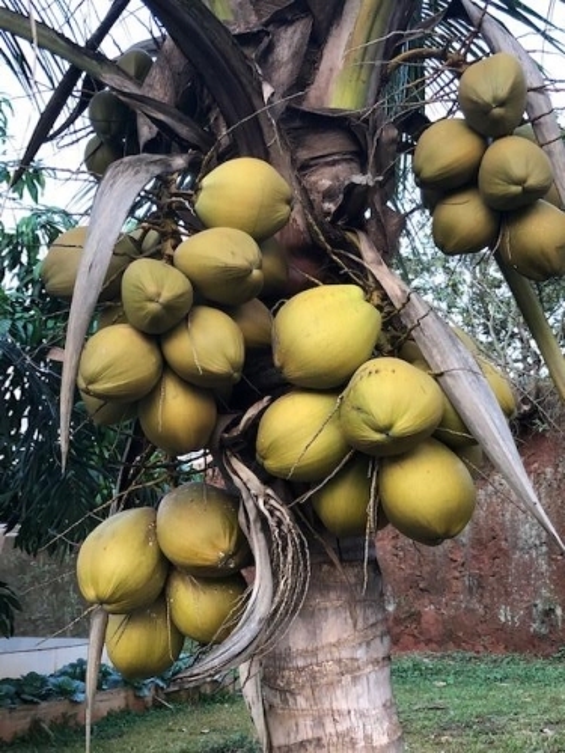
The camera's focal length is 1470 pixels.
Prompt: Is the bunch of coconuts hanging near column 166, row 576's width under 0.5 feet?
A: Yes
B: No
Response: B: No

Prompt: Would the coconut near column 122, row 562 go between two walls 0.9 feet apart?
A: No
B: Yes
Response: B: Yes

